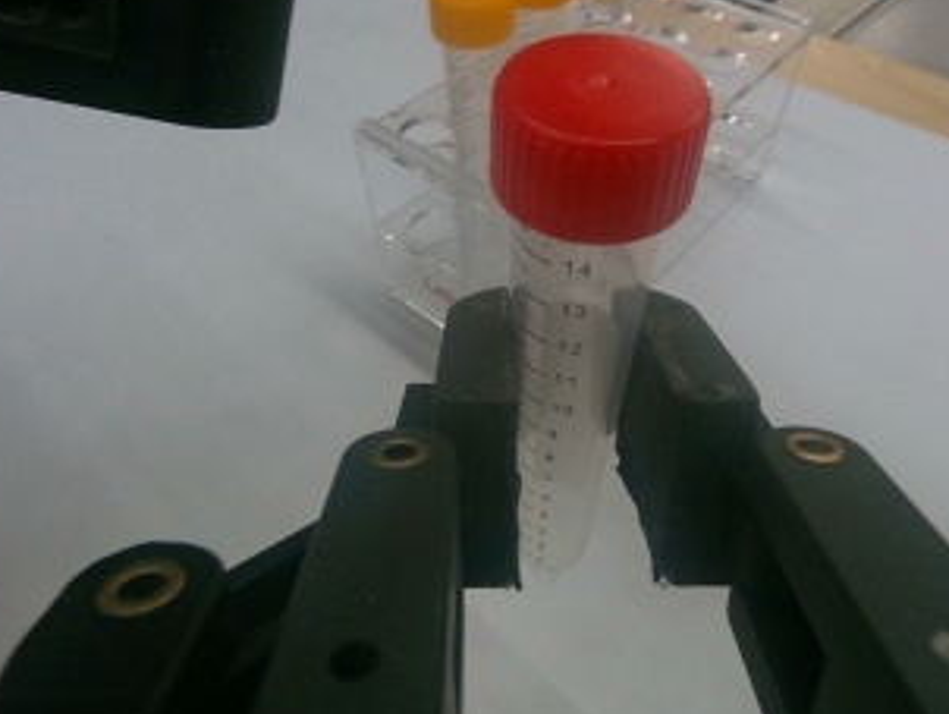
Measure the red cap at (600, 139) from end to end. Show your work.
Real span ≈ 1.9 cm
Opposite edges: (494, 139), (705, 139)
Span in the image = 705 - 494 = 211 px
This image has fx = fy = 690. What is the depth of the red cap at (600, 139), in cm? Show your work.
Distance from the camera = focal length * real span / span in the image = 690 * 1.9 / 211 = 6.2 cm
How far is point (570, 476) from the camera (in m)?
0.10
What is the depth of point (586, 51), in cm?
6.3
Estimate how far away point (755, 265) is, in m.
0.28
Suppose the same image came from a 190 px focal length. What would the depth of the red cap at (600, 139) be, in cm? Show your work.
Distance from the camera = focal length * real span / span in the image = 190 * 1.9 / 211 = 1.7 cm
